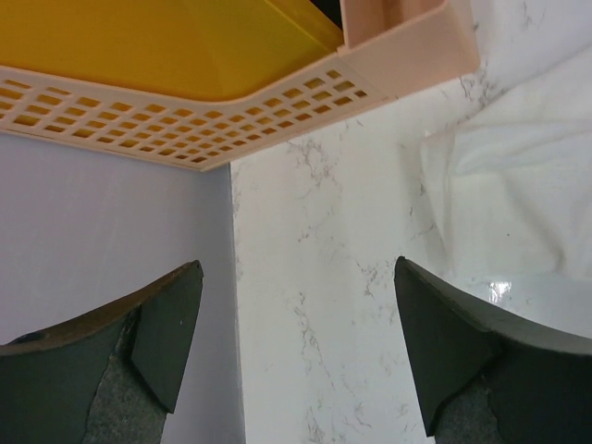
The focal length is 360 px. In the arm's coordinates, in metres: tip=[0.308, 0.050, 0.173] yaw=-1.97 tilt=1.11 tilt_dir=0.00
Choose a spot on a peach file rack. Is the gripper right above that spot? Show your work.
Peach file rack: at (403, 46)
Where the gripper would land: (429, 263)
Offset right in the picture ≈ 0.013 m (as if seen from straight overhead; perspective puts the point's pixel left of the landing spot)
Offset up in the picture ≈ 0.137 m
Picture right, in the arm's axes = (cos(yaw), sin(yaw)) = (cos(-1.97), sin(-1.97)) = (-0.389, -0.921)
Picture up, in the arm's axes = (-sin(yaw), cos(yaw)) = (0.921, -0.389)
Move = offset right × picture right + offset up × picture up = 0.013 × (-0.389, -0.921) + 0.137 × (0.921, -0.389) = (0.121, -0.065) m
New position = tip + move = (0.308, 0.050) + (0.121, -0.065) = (0.429, -0.015) m
Distance to move = √(0.121² + (-0.065)²) = 0.137 m
Lined up (within 0.02 m)? 0.137 ≥ 0.02, so no
